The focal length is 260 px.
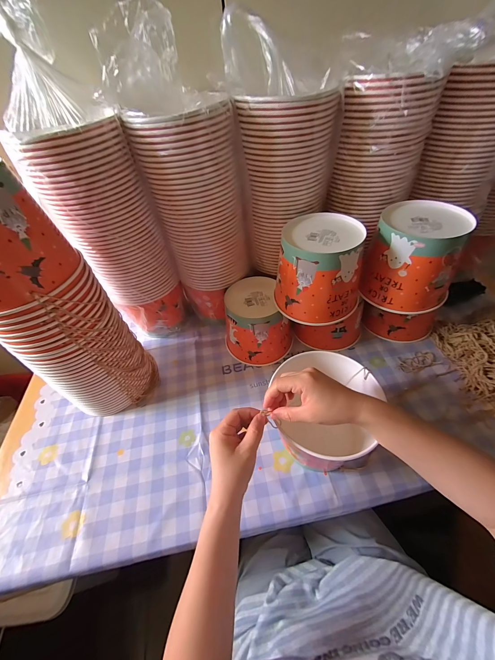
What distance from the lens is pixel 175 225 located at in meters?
0.452

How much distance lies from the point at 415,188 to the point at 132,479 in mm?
743

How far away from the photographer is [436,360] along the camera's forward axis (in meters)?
0.539

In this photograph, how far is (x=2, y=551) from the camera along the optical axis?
1.278ft

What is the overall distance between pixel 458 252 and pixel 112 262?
0.573 meters

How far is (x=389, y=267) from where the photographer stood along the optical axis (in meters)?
0.424

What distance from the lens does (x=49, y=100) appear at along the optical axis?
0.348 m

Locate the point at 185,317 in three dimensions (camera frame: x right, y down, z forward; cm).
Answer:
(-16.5, -3.4, 68.4)

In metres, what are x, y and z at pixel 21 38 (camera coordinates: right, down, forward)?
(-0.285, -0.367, 0.322)

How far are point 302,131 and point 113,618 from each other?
5.434 feet

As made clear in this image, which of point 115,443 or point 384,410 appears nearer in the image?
point 384,410

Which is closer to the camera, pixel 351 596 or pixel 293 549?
pixel 351 596

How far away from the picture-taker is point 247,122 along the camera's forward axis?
0.385 meters

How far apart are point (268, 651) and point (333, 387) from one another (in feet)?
1.285

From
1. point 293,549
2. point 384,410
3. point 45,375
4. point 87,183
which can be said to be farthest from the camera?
point 293,549

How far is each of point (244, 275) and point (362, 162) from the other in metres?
0.296

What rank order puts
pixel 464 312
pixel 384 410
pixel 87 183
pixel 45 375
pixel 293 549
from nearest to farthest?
pixel 384 410 → pixel 87 183 → pixel 45 375 → pixel 293 549 → pixel 464 312

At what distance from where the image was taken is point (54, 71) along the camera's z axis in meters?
0.351

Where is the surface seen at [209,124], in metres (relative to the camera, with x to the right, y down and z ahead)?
(-0.052, -0.282, 0.352)

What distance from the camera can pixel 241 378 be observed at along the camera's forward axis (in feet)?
1.839

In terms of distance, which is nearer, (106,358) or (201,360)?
(106,358)

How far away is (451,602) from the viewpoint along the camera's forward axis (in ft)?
0.936

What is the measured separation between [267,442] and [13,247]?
461 mm
